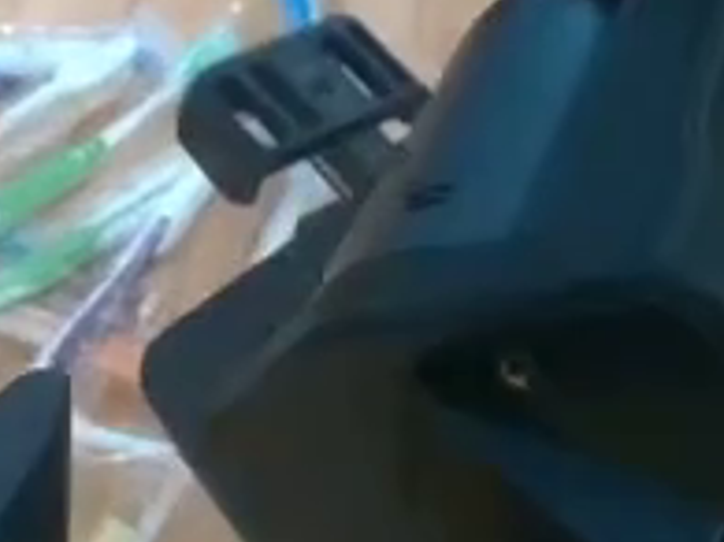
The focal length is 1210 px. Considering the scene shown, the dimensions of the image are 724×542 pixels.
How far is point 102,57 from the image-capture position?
0.400 meters

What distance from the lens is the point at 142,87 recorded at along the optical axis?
406 millimetres

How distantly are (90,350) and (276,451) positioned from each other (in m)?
0.237

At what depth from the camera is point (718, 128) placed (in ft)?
0.358

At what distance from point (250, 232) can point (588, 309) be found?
30.2 centimetres

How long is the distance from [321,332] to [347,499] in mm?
24

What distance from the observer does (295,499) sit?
13.7 centimetres

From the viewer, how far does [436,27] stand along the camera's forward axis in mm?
466

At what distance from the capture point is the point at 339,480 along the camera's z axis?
0.131 metres

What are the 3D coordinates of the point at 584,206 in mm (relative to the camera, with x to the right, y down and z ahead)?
(19, -6, 109)

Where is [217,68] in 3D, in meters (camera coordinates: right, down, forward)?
(-0.034, -0.047, 0.275)

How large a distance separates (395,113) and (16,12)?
0.190m

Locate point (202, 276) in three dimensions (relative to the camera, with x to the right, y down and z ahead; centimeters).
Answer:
(-5.3, 0.2, 38.5)

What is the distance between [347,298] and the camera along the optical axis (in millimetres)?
116

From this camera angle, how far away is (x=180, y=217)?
1.259ft

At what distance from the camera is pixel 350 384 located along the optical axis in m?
0.120

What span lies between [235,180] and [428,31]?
215 mm
